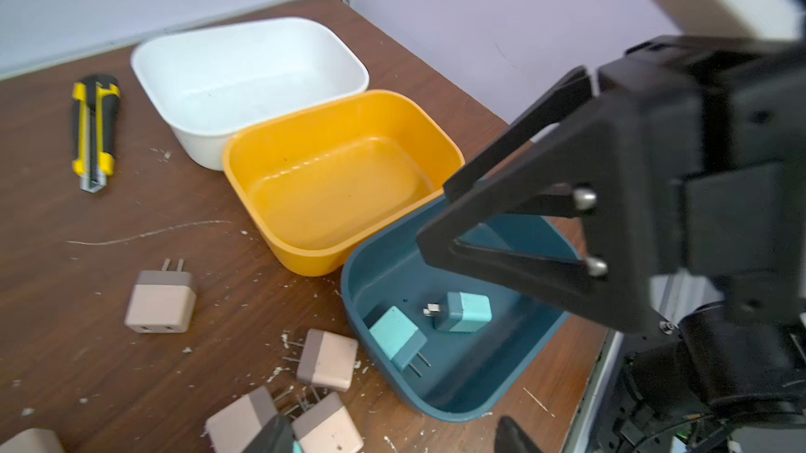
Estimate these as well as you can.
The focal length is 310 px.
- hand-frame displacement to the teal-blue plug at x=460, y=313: Right by 6.7 centimetres, down by 9.6 centimetres, forward by 16.9 centimetres
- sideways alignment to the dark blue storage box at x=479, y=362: Right by 9.2 centimetres
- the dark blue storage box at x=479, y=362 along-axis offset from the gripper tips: 17.0 centimetres
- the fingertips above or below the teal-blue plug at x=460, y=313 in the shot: Below
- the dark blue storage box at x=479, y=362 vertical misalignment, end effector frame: Down by 15.4 centimetres
